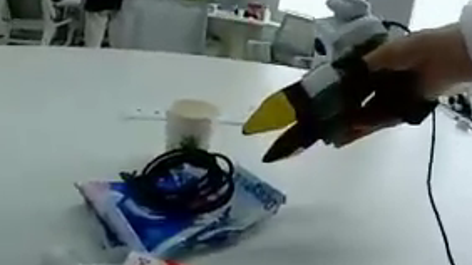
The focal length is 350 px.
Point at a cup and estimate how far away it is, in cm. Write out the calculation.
Position in the image: (189, 116)
Opposite edges: (166, 124), (213, 124)
Size in pixels = 213 − 166 = 47 px
Physical size ≈ 5.9 cm
Depth = focal length × physical size / size in pixels = 350 × 5.9 / 47 = 43.9 cm
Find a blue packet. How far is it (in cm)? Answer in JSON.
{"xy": [168, 237], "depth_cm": 31.4}
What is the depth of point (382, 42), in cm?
30.0
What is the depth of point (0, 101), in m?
0.599
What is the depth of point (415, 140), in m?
0.780
